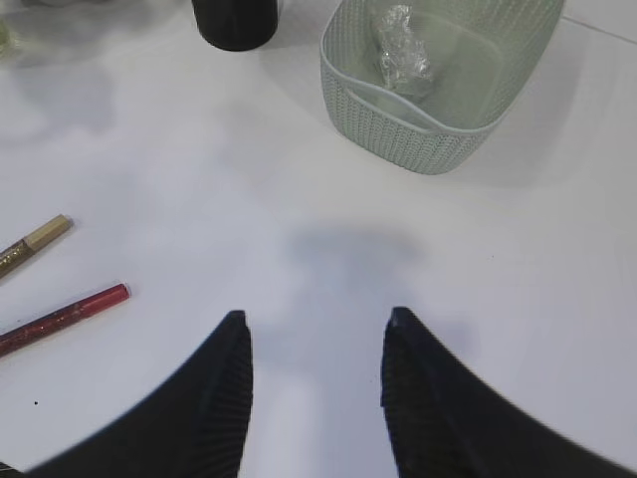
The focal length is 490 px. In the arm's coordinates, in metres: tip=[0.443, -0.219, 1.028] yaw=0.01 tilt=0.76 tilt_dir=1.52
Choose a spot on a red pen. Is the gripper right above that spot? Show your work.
Red pen: pixel (21, 338)
Where the gripper would land: (290, 369)
Gap right in the picture ≈ -0.190 m
Gap up in the picture ≈ 0.024 m
Picture right, in the arm's axes = (cos(yaw), sin(yaw)) = (cos(0.01), sin(0.01)) = (1.000, 0.010)
Picture up, in the arm's axes = (-sin(yaw), cos(yaw)) = (-0.010, 1.000)
Move = gap right × picture right + gap up × picture up = -0.190 × (1.000, 0.010) + 0.024 × (-0.010, 1.000) = (-0.190, 0.022) m
Target = tip + move = (0.443, -0.219) + (-0.190, 0.022) = (0.253, -0.197) m
Length of the move = √((-0.190)² + 0.022²) = 0.191 m
Lined up (within 0.02 m)? 0.191 ≥ 0.02, so no
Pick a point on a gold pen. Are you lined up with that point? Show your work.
Gold pen: pixel (14, 256)
Where the gripper would land: (290, 369)
Gap right in the picture ≈ -0.209 m
Gap up in the picture ≈ 0.085 m
Picture right, in the arm's axes = (cos(yaw), sin(yaw)) = (cos(0.01), sin(0.01)) = (1.000, 0.010)
Picture up, in the arm's axes = (-sin(yaw), cos(yaw)) = (-0.010, 1.000)
Move = gap right × picture right + gap up × picture up = -0.209 × (1.000, 0.010) + 0.085 × (-0.010, 1.000) = (-0.210, 0.083) m
Target = tip + move = (0.443, -0.219) + (-0.210, 0.083) = (0.233, -0.136) m
Length of the move = √((-0.210)² + 0.083²) = 0.226 m
Lined up (within 0.02 m)? 0.226 ≥ 0.02, so no
